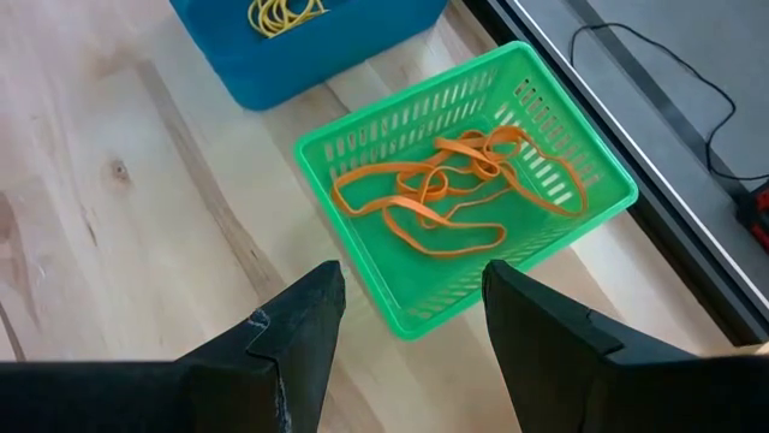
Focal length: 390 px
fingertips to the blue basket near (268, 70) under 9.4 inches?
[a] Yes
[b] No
a
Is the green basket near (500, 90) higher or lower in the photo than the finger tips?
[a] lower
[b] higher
b
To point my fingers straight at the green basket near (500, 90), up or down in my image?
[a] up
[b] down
a
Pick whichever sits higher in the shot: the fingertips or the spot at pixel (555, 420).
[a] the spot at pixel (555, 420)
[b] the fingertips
b
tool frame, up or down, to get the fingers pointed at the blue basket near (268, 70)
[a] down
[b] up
b
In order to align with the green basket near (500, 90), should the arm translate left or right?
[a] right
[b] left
a
